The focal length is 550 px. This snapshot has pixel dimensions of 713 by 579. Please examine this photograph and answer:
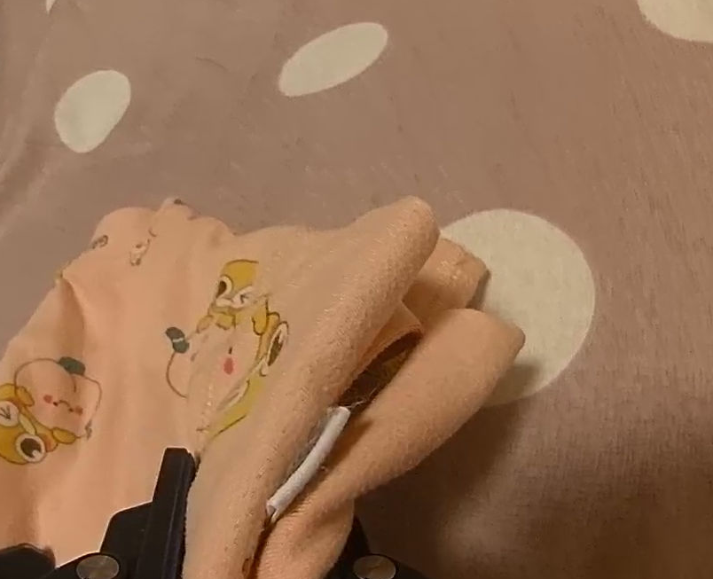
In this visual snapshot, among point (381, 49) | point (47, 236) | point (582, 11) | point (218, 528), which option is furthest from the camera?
point (47, 236)

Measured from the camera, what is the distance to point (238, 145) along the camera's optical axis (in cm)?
27.7

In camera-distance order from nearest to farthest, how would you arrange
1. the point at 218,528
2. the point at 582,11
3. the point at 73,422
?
the point at 218,528
the point at 73,422
the point at 582,11

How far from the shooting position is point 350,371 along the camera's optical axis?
0.305 feet

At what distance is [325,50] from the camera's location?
0.296 m

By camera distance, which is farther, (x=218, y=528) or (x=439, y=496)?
(x=439, y=496)

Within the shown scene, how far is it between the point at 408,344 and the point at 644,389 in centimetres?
7.2

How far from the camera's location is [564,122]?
0.639ft

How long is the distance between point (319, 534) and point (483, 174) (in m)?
0.152

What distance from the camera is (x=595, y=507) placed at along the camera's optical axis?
0.118 meters

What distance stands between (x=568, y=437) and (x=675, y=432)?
3.0 cm

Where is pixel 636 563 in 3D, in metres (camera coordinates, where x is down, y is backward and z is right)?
(0.061, -0.105, 0.070)

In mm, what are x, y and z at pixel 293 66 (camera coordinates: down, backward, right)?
(-132, -301, -32)

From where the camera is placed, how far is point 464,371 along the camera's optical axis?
0.352 ft

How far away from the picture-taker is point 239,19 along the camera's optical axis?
1.121 feet

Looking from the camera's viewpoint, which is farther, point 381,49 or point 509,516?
point 381,49

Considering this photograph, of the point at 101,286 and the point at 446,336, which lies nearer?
the point at 446,336

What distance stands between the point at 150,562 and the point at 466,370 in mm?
69

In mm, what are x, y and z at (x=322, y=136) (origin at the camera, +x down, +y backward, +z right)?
(-72, -250, -14)

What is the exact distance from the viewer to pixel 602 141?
0.182 metres

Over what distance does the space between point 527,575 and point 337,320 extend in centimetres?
7.9

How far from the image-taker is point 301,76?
291 millimetres

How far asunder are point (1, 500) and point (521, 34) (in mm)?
291
